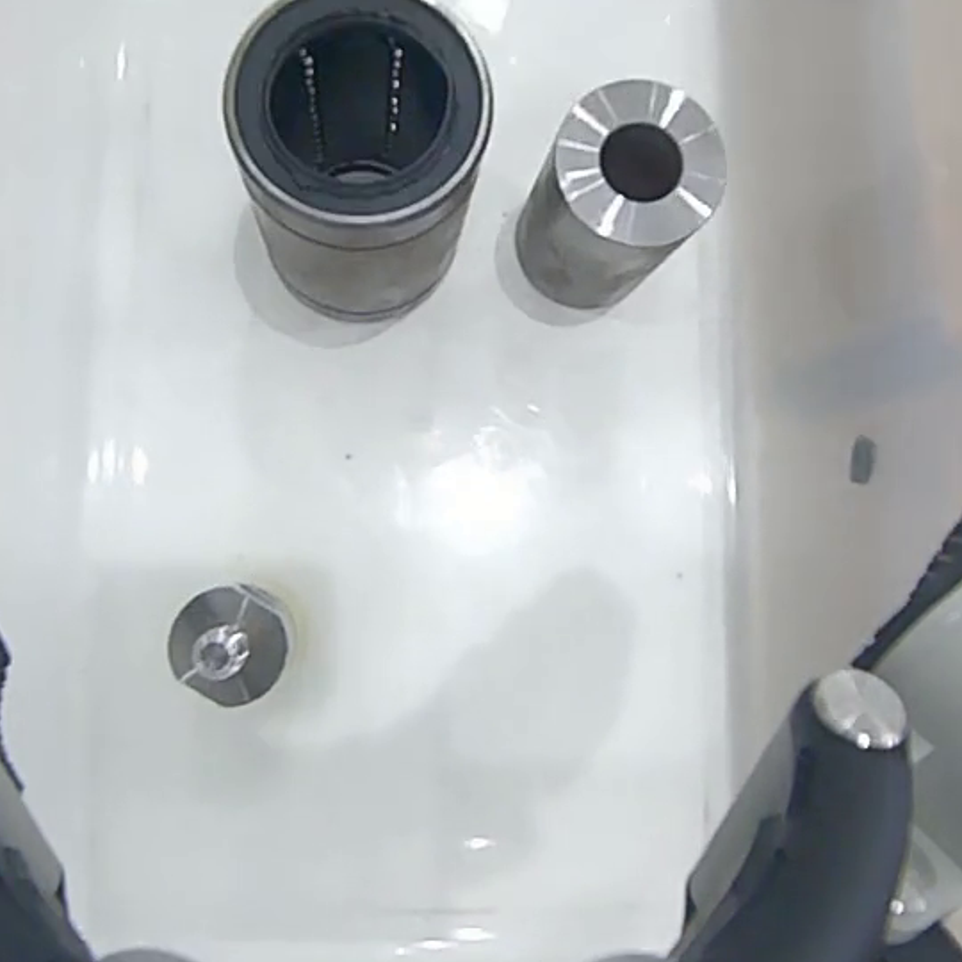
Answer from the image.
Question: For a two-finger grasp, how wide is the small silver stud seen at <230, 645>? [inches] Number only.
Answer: 0.9

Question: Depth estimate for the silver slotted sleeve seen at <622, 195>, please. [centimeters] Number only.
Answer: 19.2

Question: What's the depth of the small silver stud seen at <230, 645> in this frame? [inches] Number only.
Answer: 6.6

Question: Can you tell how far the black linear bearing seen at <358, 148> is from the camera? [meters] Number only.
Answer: 0.216

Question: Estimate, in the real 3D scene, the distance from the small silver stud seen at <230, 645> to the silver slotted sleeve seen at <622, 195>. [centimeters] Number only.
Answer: 12.9

